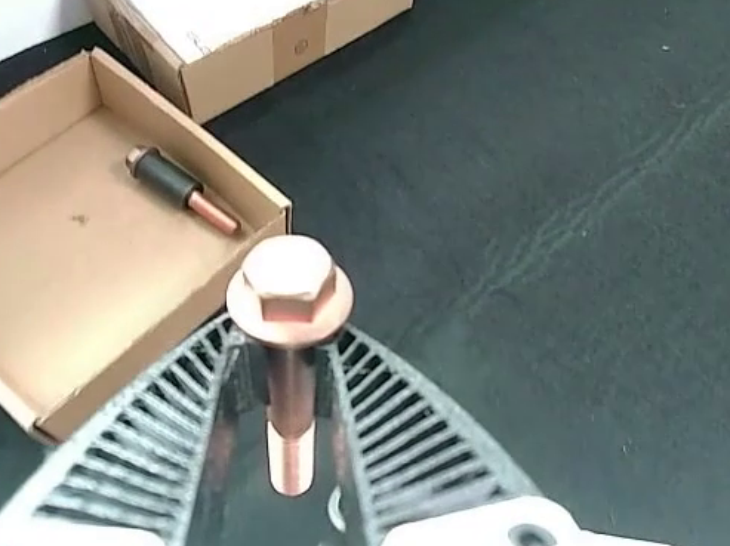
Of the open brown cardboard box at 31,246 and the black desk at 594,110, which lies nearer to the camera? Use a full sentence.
Looking at the open brown cardboard box at 31,246 and the black desk at 594,110, the camera sits closer to the open brown cardboard box.

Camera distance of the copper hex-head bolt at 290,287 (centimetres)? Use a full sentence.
The copper hex-head bolt at 290,287 is at a depth of 11.0 centimetres.

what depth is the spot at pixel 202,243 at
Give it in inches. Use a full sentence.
The distance from the camera to the spot at pixel 202,243 is 13.8 inches.

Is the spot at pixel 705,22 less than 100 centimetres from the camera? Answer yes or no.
yes

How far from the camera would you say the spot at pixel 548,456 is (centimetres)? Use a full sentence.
In this image, the depth of the spot at pixel 548,456 is roughly 32.8 centimetres.

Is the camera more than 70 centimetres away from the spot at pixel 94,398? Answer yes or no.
no

